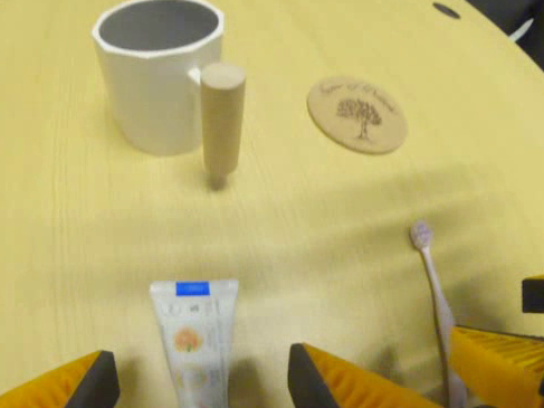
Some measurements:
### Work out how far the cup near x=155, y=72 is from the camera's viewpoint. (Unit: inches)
approximately 5.9 inches

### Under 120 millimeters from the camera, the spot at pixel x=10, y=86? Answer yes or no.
no

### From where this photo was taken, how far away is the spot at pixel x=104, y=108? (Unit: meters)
approximately 0.219 meters

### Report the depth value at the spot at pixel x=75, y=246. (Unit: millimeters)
approximately 171 millimeters

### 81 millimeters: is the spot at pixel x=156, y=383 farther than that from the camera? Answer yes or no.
yes

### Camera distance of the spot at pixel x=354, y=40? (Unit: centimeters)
approximately 30.6 centimeters

